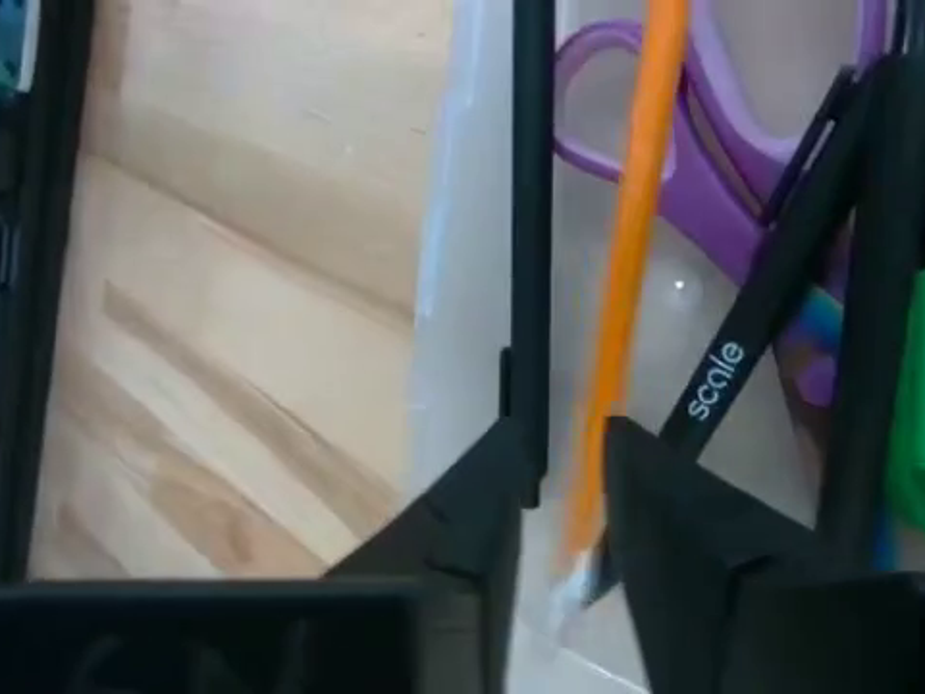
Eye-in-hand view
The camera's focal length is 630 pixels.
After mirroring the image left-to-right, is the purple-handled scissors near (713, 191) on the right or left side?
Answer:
Left
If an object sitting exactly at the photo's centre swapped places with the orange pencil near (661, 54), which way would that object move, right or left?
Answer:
Right
